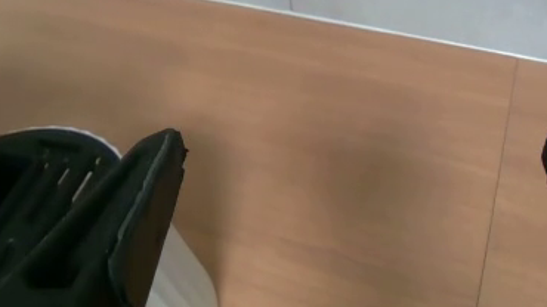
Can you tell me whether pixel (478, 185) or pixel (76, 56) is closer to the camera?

pixel (478, 185)

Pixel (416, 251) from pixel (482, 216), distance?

8.2 cm

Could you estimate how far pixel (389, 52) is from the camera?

62.6 cm

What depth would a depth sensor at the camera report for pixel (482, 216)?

46.8 cm

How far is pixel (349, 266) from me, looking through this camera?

45.2 cm

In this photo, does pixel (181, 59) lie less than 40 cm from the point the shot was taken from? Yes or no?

no

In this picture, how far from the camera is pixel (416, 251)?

45.2 cm

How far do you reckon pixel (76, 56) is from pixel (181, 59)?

15.1 cm

